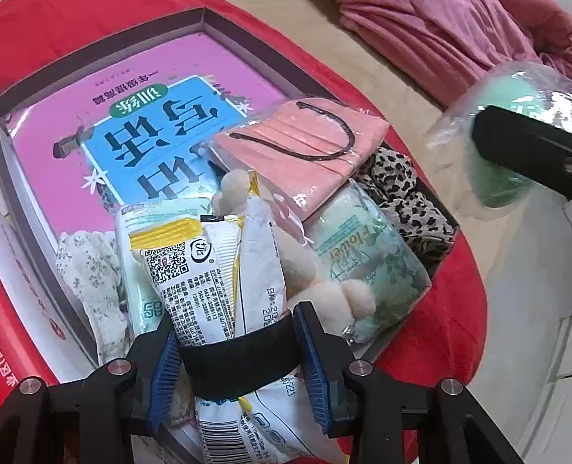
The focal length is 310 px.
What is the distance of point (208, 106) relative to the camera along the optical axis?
8.76 inches

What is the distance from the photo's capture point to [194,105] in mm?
220

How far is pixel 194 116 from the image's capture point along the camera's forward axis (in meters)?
0.21

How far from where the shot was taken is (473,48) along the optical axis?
29.1cm

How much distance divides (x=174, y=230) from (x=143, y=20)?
0.30 metres

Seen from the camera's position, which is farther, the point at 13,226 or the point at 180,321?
the point at 13,226

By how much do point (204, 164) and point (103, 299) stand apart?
0.12 meters

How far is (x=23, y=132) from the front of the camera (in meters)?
0.17

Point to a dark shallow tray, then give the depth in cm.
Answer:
(252,47), 24.2 cm

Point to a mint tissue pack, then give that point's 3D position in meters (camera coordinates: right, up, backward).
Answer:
(365, 266), at (0.043, -0.018, -0.163)

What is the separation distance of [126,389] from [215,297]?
0.127ft

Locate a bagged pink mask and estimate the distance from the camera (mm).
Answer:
(300, 146), 181 mm

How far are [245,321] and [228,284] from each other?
0.01 metres

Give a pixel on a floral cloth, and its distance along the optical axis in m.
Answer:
(94, 281), 0.108 m

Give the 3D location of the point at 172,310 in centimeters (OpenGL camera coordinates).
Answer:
(-3.5, -2.5, -9.1)

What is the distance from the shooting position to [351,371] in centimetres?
7.7

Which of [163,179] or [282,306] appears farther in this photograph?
[163,179]

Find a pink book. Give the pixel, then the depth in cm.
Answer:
(154,121), 20.4 cm

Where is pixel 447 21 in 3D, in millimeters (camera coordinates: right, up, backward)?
(209, 252, -276)

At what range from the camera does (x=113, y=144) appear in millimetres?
188

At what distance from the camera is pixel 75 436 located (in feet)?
0.18

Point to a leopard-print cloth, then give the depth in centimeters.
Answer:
(406,191), 19.5 centimeters

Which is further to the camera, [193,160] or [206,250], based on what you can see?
[193,160]
